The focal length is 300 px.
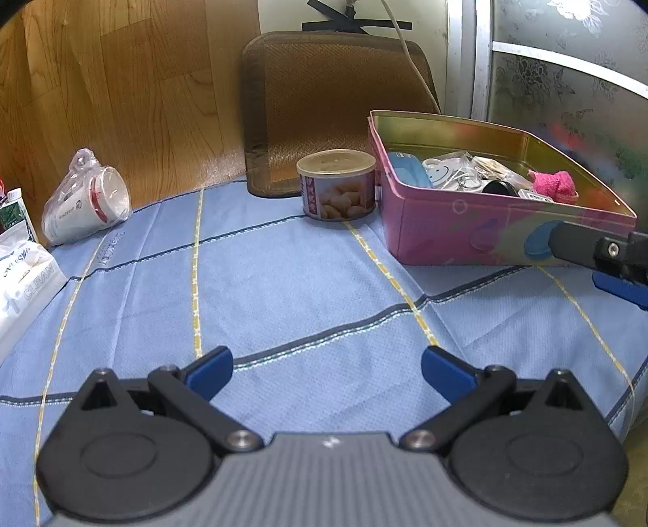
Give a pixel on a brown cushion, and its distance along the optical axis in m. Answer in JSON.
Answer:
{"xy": [335, 109], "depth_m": 0.449}

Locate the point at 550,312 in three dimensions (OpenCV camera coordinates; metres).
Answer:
(0.178, 0.032, 0.197)

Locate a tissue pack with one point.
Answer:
[24, 279]

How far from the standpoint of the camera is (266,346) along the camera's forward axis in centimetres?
18.8

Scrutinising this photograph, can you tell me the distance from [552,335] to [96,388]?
0.267 m

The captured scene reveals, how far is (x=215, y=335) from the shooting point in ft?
0.638

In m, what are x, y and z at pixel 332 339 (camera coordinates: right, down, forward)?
(-0.001, 0.043, 0.191)

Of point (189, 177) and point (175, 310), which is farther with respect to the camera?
point (189, 177)

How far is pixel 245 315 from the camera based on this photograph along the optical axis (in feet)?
0.682

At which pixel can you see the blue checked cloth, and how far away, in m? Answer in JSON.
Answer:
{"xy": [292, 292], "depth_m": 0.225}

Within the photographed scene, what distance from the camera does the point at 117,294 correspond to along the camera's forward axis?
0.746 ft

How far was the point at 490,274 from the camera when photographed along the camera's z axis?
232mm

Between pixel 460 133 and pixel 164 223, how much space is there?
478 millimetres

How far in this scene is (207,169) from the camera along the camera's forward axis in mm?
442

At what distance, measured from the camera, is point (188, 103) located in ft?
1.263

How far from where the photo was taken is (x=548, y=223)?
205 mm

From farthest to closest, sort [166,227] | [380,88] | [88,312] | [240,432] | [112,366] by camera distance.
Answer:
1. [380,88]
2. [166,227]
3. [88,312]
4. [112,366]
5. [240,432]

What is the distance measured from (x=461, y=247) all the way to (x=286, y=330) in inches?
5.99

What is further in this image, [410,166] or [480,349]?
[410,166]

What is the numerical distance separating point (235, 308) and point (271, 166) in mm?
296
